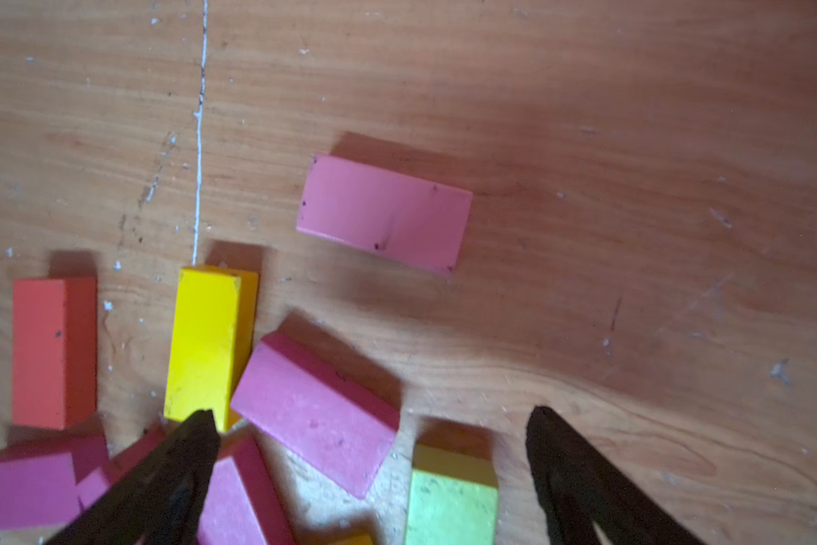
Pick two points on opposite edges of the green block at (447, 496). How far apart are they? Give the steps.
True span ~ 3.0 cm
Edges: (408, 493), (497, 502)
Apparent span = sqrt((497 - 408)**2 + (502 - 493)**2) = 89 px
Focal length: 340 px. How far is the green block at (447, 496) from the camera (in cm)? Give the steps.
Depth = focal length * true span / apparent span = 340 * 3.0 / 89 = 11.5 cm
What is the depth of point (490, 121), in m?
0.13
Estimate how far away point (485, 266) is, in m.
0.13
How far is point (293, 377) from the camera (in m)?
0.13
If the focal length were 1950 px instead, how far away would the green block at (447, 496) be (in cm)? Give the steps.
Depth = focal length * true span / apparent span = 1950 * 3.0 / 89 = 65.7 cm
